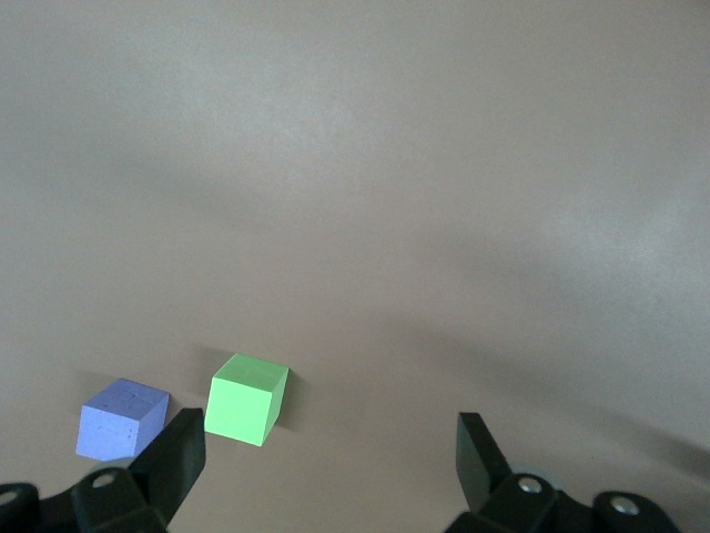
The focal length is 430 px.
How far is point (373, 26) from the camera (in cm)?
38.7
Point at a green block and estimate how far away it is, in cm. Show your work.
Location: (247, 388)
Edges: (234, 438), (255, 358)
Span in pixels = √((255 - 234)² + (438 - 358)²) = 83 px
True span ≈ 8.0 cm
Depth = focal length × true span / span in pixels = 430 × 8.0 / 83 = 41.4 cm
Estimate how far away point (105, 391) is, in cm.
46.1
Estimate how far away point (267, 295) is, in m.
0.45
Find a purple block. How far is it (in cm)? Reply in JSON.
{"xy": [122, 419], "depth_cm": 43.1}
